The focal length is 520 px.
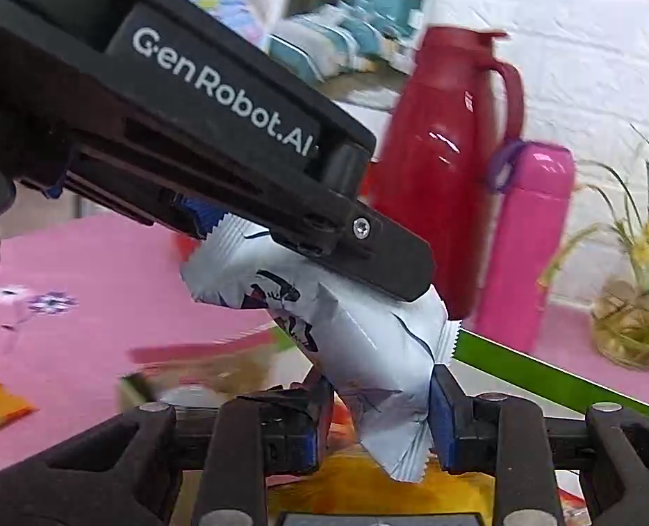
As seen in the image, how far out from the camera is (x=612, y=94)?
501 millimetres

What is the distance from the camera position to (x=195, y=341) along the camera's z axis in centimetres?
43.0

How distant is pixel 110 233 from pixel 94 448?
0.639 metres

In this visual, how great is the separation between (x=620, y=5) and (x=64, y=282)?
2.253ft

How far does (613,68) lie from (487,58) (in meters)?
0.175

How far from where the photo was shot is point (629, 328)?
451mm

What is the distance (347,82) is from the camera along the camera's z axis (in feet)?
1.961

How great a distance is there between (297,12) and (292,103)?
0.601 m

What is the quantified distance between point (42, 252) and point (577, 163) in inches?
25.33

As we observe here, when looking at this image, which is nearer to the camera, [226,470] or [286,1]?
[226,470]

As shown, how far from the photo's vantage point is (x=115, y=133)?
73 millimetres

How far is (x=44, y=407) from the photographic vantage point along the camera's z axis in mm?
312

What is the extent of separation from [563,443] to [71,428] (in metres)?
0.309

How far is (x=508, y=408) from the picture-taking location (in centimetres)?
9.0

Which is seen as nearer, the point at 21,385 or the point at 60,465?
the point at 60,465

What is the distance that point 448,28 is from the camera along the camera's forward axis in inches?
18.34

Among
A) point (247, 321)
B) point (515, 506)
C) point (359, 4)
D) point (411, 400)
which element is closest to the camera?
point (515, 506)

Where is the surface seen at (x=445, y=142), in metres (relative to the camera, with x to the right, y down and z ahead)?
(0.116, -0.118, 0.486)

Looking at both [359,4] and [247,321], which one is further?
[359,4]

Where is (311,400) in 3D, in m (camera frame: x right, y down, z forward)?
(-0.003, 0.029, 0.106)

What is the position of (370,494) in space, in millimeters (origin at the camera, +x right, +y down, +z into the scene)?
(17, 94, 195)

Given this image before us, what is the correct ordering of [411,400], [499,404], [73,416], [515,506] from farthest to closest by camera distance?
[73,416], [411,400], [499,404], [515,506]

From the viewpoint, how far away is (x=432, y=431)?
0.391ft
